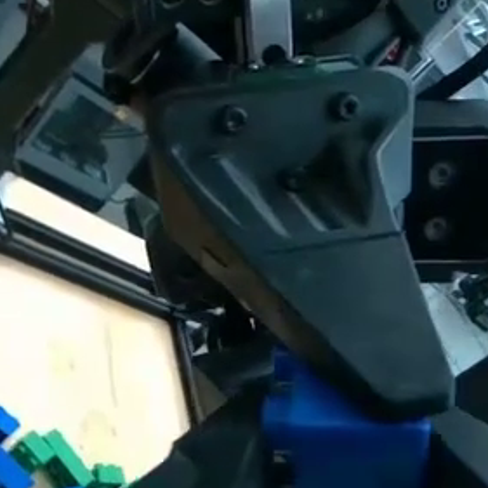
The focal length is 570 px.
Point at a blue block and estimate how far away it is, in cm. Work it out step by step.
Location: (356, 457)
Endpoints: (289, 454), (422, 472)
Size in pixels = √((422 - 289)² + (472 - 454)²) = 134 px
True size ≈ 2.0 cm
Depth = focal length × true size / size in pixels = 570 × 2.0 / 134 = 8.5 cm
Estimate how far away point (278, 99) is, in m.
0.116
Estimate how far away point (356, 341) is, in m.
0.091
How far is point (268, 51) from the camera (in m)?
0.127
